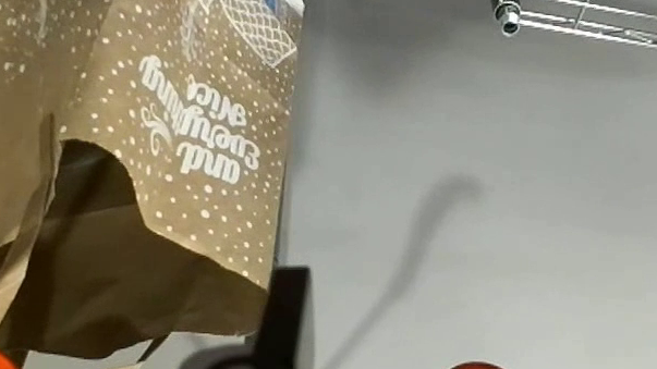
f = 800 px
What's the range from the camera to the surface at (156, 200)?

46.9 centimetres or so.

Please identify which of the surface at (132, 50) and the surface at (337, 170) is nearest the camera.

The surface at (132, 50), I think.

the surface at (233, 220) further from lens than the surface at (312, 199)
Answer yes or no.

No.

